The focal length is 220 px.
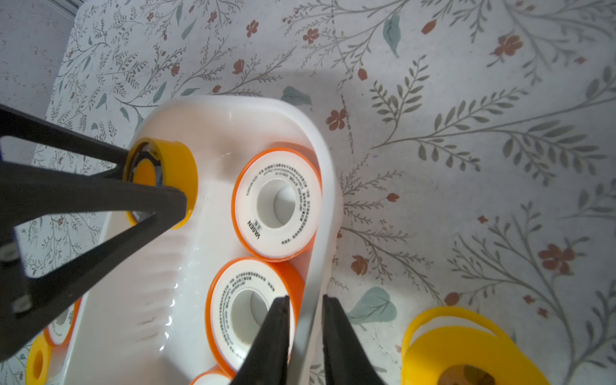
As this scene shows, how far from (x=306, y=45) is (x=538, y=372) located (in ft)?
0.770

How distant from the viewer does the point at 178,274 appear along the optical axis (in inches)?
7.99

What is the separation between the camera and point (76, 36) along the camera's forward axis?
43.5cm

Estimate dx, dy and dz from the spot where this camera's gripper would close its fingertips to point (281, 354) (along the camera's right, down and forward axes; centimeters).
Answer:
(-0.8, -0.1, -2.6)

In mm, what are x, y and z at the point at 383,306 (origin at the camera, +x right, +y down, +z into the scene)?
(49, 69, 135)

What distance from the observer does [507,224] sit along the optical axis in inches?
4.60

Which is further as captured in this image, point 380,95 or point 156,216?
point 380,95

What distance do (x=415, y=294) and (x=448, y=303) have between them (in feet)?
0.054

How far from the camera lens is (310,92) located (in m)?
0.183

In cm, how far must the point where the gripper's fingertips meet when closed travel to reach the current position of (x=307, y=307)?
0.3

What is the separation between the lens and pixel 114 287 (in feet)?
0.538

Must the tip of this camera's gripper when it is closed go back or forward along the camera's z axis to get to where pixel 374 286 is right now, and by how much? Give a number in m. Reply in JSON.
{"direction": "forward", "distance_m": 0.043}

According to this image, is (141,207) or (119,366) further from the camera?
(119,366)

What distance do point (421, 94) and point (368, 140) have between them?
0.043 m

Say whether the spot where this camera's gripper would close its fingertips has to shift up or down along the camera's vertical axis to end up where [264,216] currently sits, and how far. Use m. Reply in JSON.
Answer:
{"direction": "up", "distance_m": 0.032}

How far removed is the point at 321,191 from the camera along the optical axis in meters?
0.136

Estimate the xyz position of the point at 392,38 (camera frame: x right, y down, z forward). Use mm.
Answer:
(66, -104, 160)

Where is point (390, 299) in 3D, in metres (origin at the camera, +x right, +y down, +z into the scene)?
(0.053, 0.064, 0.134)

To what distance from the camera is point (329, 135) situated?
169 millimetres

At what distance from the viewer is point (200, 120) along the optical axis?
0.165 metres

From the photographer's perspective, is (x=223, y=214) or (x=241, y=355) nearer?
(x=241, y=355)

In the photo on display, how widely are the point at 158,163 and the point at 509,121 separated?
20.7 centimetres

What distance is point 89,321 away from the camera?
0.155m

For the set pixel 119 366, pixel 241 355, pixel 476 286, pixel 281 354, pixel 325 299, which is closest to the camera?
pixel 281 354

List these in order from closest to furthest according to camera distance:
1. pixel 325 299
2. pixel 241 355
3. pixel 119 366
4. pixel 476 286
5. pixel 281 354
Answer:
1. pixel 281 354
2. pixel 325 299
3. pixel 476 286
4. pixel 241 355
5. pixel 119 366

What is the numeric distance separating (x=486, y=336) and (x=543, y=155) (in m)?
0.094

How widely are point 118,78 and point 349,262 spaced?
1.391ft
